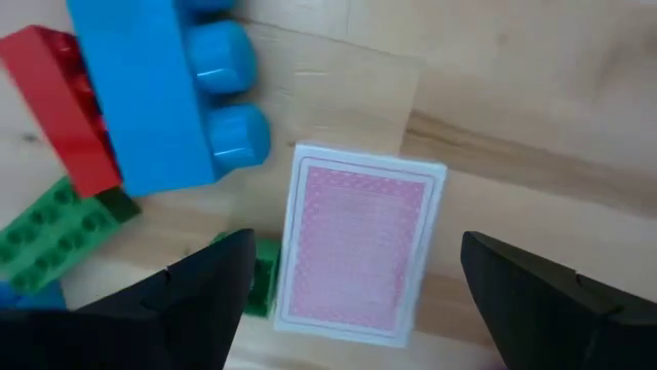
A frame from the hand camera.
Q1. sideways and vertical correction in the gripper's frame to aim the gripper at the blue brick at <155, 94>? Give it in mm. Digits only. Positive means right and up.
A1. (-76, 45)

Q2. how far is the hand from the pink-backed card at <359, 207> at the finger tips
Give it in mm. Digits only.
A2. 40

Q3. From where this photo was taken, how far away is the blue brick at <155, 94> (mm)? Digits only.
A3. 126

